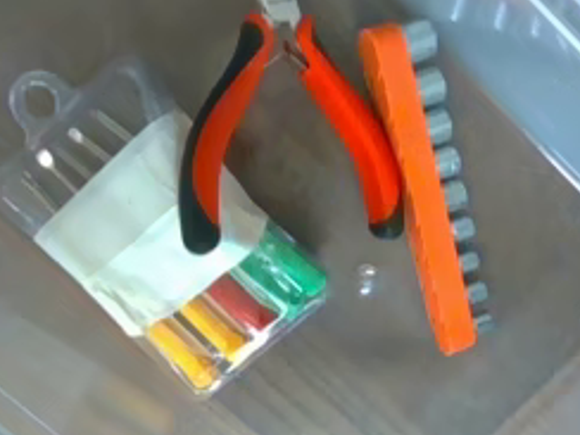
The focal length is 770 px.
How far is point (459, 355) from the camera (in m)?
0.308
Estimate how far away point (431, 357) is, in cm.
30.8
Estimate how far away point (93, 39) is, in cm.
28.0
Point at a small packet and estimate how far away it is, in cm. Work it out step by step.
Location: (205, 305)
Edges: (18, 79), (263, 350)
Size in pixels = √((263 - 18)² + (350 - 79)²) = 365 px
True size ≈ 13.5 cm
Distance from the camera = focal length × true size / size in pixels = 770 × 13.5 / 365 = 28.5 cm
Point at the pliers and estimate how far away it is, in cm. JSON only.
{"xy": [279, 29], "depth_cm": 27.2}
